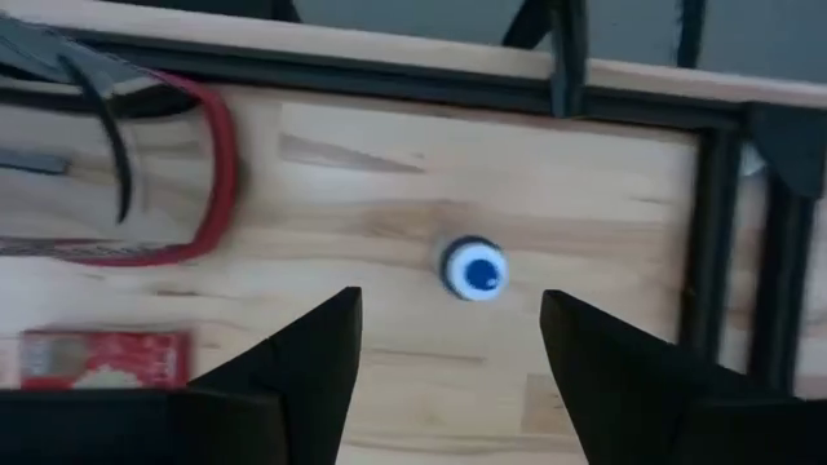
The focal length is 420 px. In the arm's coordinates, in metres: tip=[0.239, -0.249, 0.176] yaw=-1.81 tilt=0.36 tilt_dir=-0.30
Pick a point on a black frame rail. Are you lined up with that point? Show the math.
Black frame rail: pixel (785, 129)
Spot straight below the gripper: (422, 259)
Offset right in the picture ≈ 0.252 m
Offset up in the picture ≈ 0.093 m
Picture right, in the arm's axes = (cos(yaw), sin(yaw)) = (cos(-1.81), sin(-1.81)) = (-0.237, -0.972)
Picture up, in the arm's axes = (-sin(yaw), cos(yaw)) = (0.972, -0.237)
Move = offset right * picture right + offset up * picture up = 0.252 * (-0.237, -0.972) + 0.093 * (0.972, -0.237) = (0.031, -0.267) m
Target = tip + move = (0.239, -0.249) + (0.031, -0.267) = (0.270, -0.516) m
Length of the move = sqrt(0.031^2 + (-0.267)^2) = 0.269 m
Lined up (within 0.02 m)? 0.269 >= 0.02, so no
